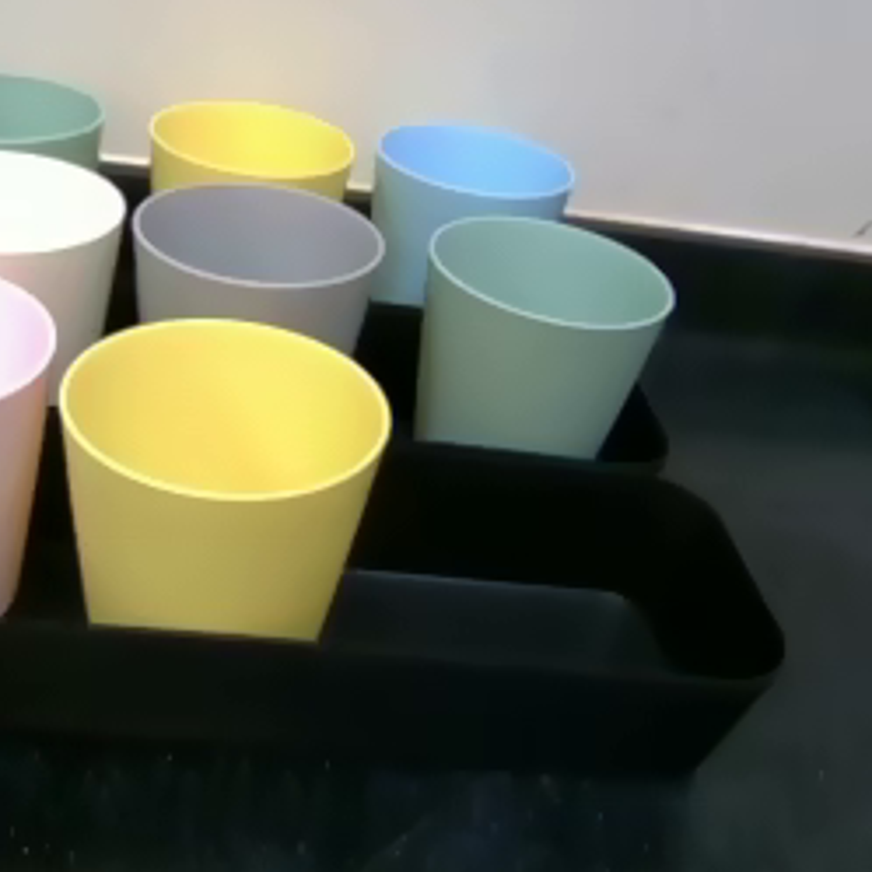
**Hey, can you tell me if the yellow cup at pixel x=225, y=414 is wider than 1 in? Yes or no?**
yes

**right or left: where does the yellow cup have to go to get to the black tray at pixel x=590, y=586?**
right

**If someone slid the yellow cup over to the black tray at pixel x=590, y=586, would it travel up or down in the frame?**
down

